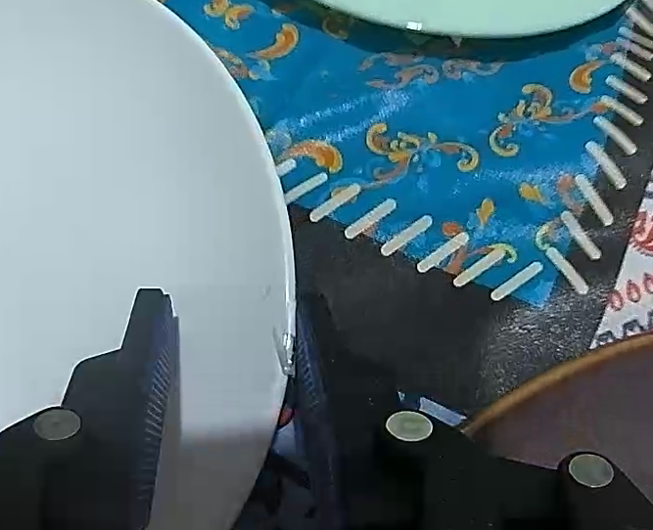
Prompt: Which is farther away in this picture, point (114,192) or point (438,4)?
Response: The more distant is point (438,4).

Prompt: Estimate, in the real 3D scene, the distance from point (413,58) to point (540,456). Answer in meters.
Response: approx 0.116 meters

Prompt: What's the depth to point (359,406)? Answer in meters.
Response: Estimated at 0.090 meters.

Prompt: what's the real distance point (202,32) to point (438,4)
Answer in meters.
Response: Looks like 0.074 meters.

Prompt: Pick the nearer of point (413,58) and point (540,456).
Response: Point (540,456) is closer.

Prompt: Compared with point (9,458), is point (202,32) closer to the camera?
Response: No

